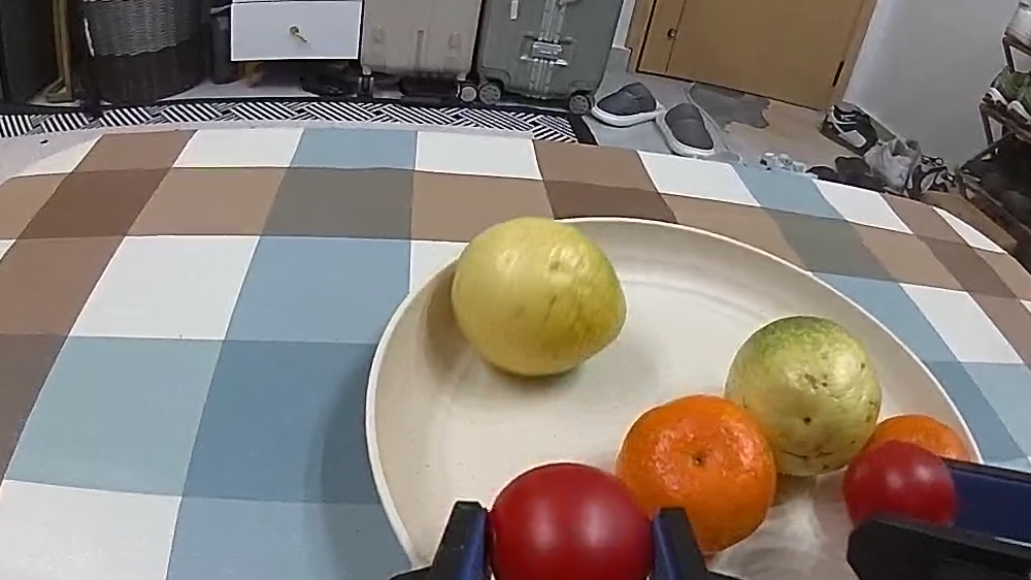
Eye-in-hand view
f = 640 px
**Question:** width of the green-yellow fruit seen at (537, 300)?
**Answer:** Just about 4.6 cm.

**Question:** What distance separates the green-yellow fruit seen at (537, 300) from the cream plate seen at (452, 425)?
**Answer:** 4.5 cm or so.

